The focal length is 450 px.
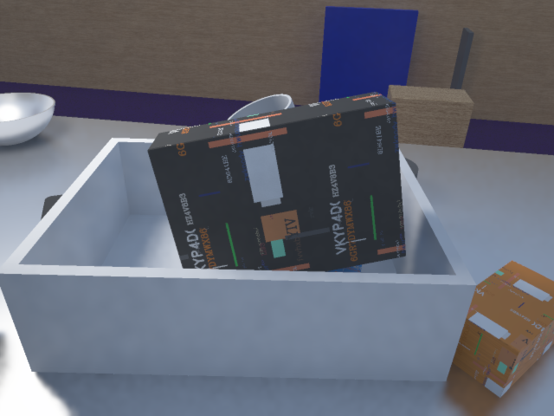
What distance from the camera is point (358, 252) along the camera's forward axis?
0.446m

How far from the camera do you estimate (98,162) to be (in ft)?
1.854

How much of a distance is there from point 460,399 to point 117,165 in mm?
497

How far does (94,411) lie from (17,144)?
27.22 inches

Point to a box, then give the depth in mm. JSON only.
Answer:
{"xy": [286, 188], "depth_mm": 413}

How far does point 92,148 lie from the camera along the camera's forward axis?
898 mm

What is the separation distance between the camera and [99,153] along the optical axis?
58.8cm

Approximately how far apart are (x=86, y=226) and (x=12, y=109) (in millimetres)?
625

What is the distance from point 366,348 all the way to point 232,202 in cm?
18.2

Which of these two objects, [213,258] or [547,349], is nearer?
[213,258]

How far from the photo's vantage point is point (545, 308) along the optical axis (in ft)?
1.447

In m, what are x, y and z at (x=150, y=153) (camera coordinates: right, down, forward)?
(-0.109, -0.047, 0.391)

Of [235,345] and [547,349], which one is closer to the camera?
[235,345]

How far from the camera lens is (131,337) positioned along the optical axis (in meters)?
0.412

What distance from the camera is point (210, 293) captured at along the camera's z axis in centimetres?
38.5

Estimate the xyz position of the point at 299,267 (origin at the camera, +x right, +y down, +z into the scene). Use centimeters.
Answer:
(2.3, 5.8, 44.7)

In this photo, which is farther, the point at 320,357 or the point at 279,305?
the point at 320,357

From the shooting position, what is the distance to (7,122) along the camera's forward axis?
83.5 centimetres
